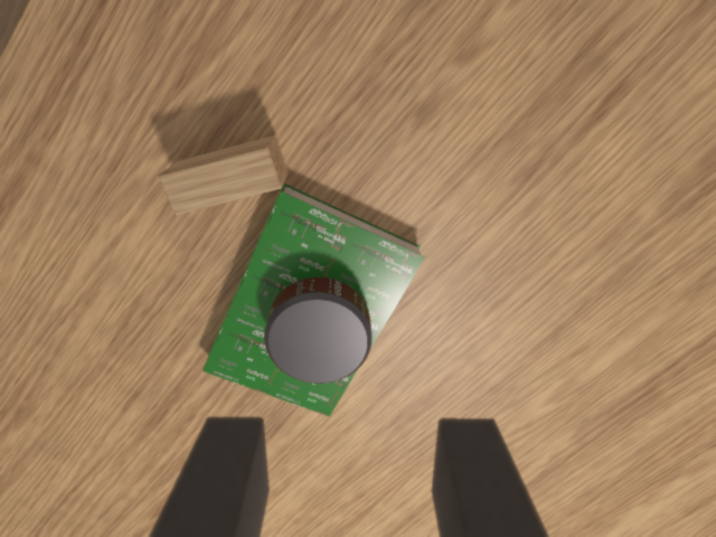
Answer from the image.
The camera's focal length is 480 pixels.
Roughly how far is the can @ (318,330) from the spot at (92,317) in the actual scene, in cm?
21.4cm

Roughly how far is the book @ (298,255) from the spot at (27,359) in the actual scene, in cm?
28.2cm

The block @ (224,176) vs the book @ (298,255), which is nearer the lens?
the block

The block @ (224,176) is how far from the spot at (403,112), in cm?
14.0cm

What distance is the can @ (318,330) from the camera at, in cm?
36.8cm

Say the depth of the spot at (675,493). [cm]
54.1cm

Estimate the camera's range to the spot at (5,192). [cm]
37.6cm

